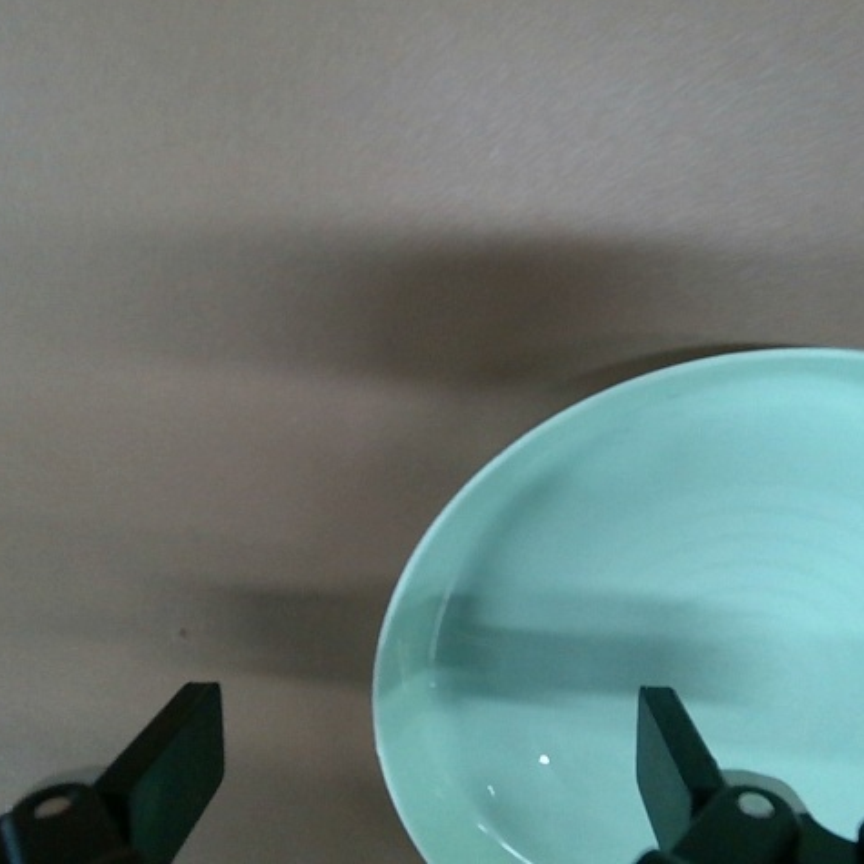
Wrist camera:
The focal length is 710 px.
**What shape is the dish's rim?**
Round.

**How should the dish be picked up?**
Gently, by the rim.

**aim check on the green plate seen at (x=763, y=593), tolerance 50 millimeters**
no

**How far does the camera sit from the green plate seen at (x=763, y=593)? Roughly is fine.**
The camera is 175 millimeters from the green plate seen at (x=763, y=593).

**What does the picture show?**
A shiny pale turquoise dish sits on a plain greyish-brown surface, with two black gripper fingers at the bottom edge.

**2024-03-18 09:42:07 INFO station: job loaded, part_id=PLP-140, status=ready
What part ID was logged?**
The logged part ID is PLP-140.

